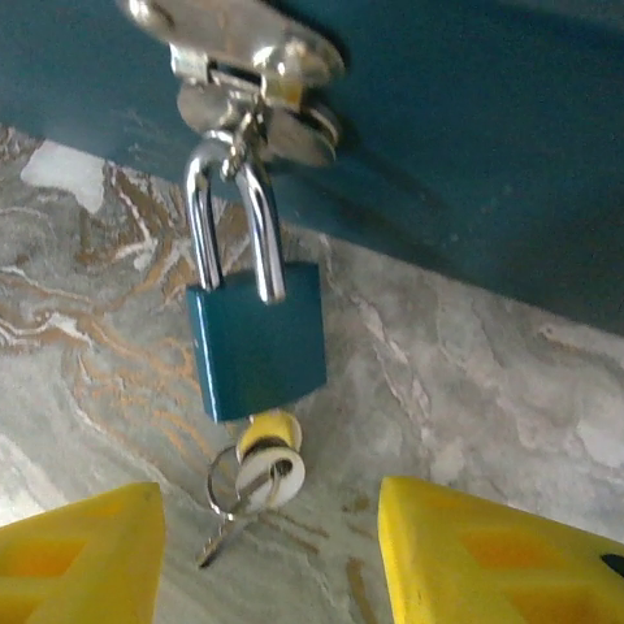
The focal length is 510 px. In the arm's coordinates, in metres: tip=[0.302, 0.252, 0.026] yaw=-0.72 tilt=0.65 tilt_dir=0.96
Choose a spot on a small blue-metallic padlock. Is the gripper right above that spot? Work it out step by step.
Small blue-metallic padlock: at (256, 319)
Where the gripper would land: (274, 497)
Error right in the image: about -0.002 m
Error up in the image: about 0.033 m
Image right, in the arm's axes = (cos(yaw), sin(yaw)) = (cos(-0.72), sin(-0.72)) = (0.752, -0.659)
Image up, in the arm's axes = (-sin(yaw), cos(yaw)) = (0.659, 0.752)
Move = error right * image right + error up * image up = -0.002 * (0.752, -0.659) + 0.033 * (0.659, 0.752) = (0.020, 0.026) m
Goal = tip + move = (0.302, 0.252) + (0.020, 0.026) = (0.322, 0.278) m
Length of the move = sqrt(0.020^2 + 0.026^2) = 0.033 m
Lined up (within 0.02 m)? 0.033 >= 0.02, so no
